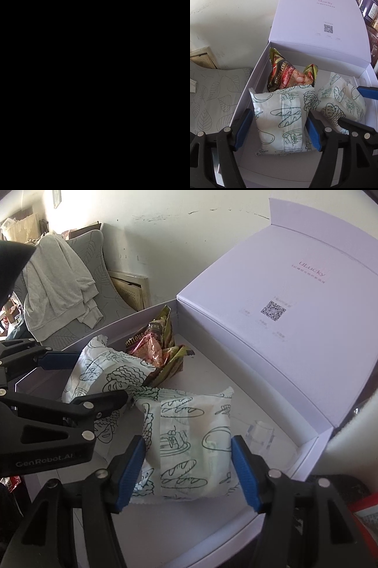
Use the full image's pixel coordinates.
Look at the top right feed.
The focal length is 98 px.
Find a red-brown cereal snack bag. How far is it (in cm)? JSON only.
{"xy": [287, 75], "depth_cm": 12.8}
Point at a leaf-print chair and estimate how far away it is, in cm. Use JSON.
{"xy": [217, 96], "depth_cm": 49.3}
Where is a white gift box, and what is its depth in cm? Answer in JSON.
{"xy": [249, 85], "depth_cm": 12.4}
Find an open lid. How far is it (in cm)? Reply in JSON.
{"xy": [321, 21], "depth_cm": 15.2}
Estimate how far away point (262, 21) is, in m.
0.374
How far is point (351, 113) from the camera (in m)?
0.098
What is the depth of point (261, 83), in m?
0.154
